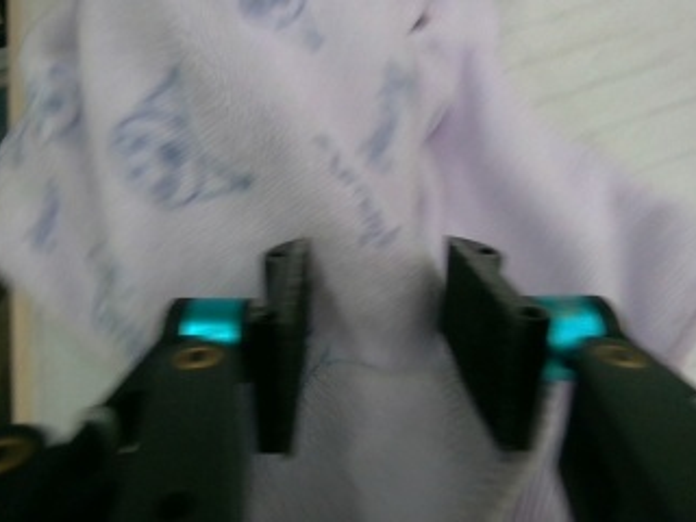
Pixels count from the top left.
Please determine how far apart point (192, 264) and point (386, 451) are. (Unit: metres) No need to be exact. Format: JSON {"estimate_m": 0.07}
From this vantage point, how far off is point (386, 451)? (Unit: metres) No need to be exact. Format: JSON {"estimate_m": 0.11}
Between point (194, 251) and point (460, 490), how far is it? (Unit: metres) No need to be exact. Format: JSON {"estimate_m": 0.09}
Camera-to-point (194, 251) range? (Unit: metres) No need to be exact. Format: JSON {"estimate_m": 0.13}
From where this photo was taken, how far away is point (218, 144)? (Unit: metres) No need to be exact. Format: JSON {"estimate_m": 0.14}
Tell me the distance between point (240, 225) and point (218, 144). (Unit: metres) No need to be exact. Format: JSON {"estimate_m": 0.03}
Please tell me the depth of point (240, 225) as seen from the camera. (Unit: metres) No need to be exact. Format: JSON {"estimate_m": 0.13}
